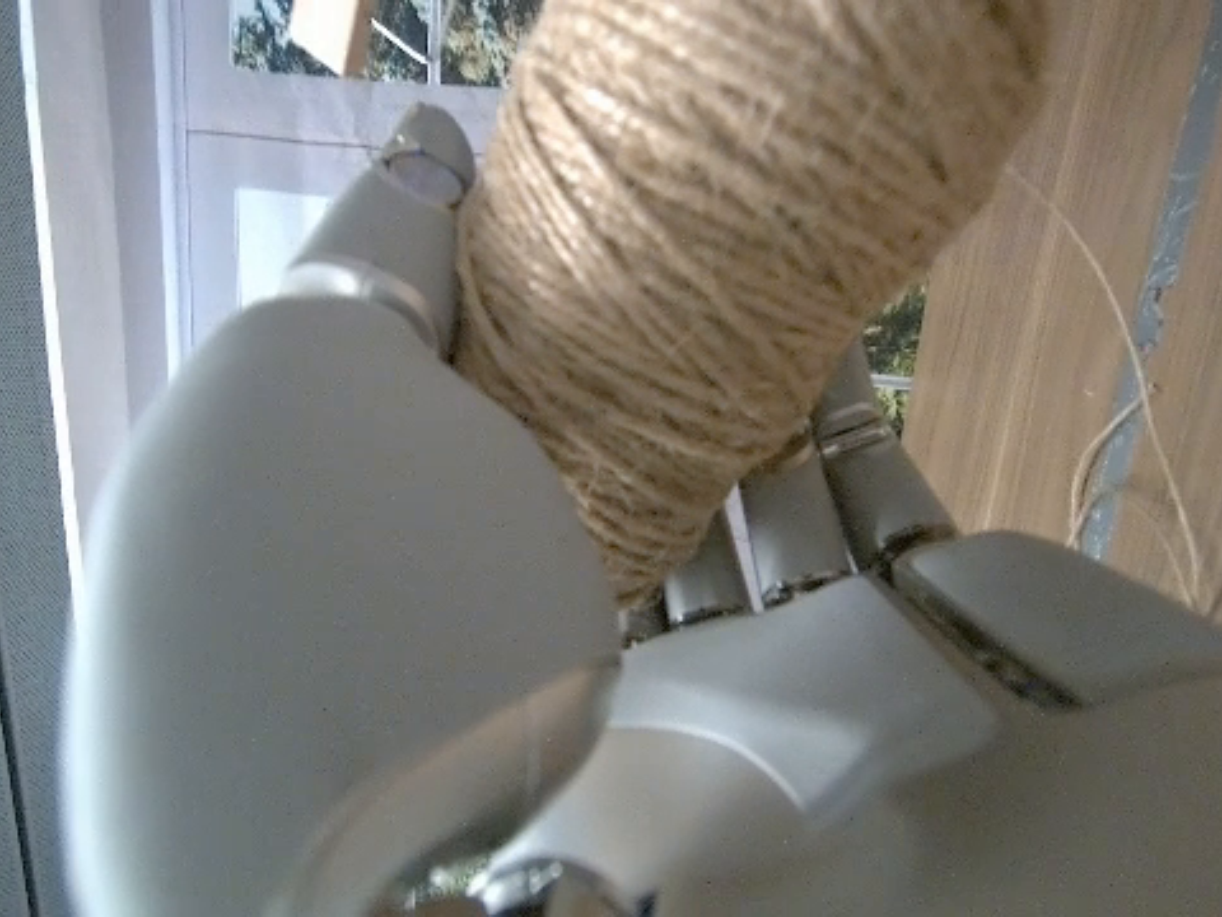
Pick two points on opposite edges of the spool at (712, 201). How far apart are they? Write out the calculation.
Actual span ≈ 5.6 cm
Edge pixels: (522, 44), (862, 324)
Span in pixels = √((862 - 522)² + (324 - 44)²) = 440 px
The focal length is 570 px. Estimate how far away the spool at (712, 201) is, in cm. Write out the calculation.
Distance = focal length × actual span / span in pixels = 570 × 5.6 / 440 = 7.3 cm
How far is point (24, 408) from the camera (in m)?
1.06
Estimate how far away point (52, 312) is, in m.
0.59
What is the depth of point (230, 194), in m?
0.57
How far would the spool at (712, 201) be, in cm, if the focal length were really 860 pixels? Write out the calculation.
Distance = focal length × actual span / span in pixels = 860 × 5.6 / 440 = 10.9 cm
